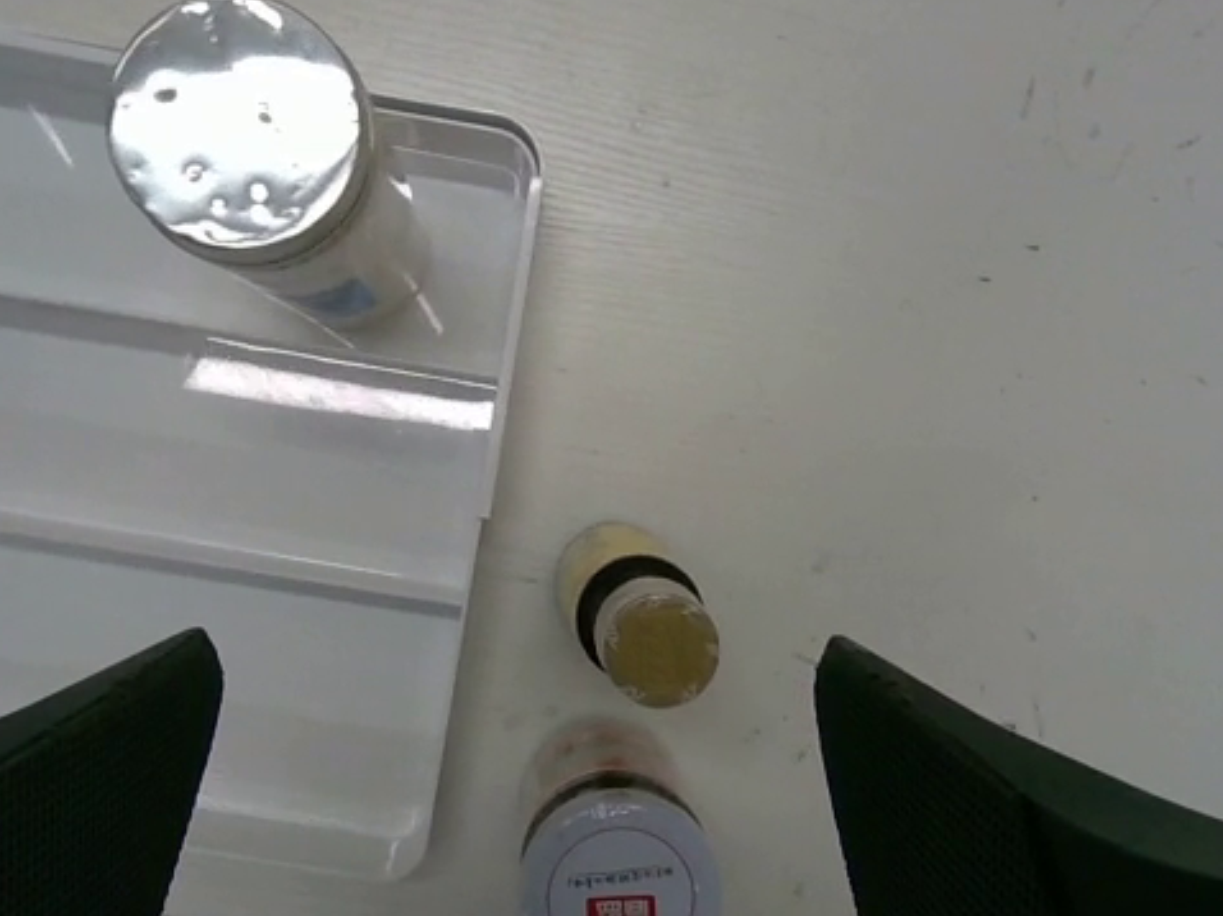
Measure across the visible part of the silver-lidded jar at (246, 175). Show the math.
Physical size ≈ 5.5 cm
Endpoints: (151, 219), (374, 117)
Apparent size = √((374 − 151)² + (219 − 117)²) = 245 px
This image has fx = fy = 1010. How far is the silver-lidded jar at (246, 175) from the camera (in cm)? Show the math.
Depth = focal length × physical size / apparent size = 1010 × 5.5 / 245 = 22.7 cm
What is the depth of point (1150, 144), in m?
0.38
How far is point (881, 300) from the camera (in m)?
0.38
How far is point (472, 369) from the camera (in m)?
0.37
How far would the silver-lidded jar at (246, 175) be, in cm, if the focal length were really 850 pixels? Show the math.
Depth = focal length × physical size / apparent size = 850 × 5.5 / 245 = 19.1 cm
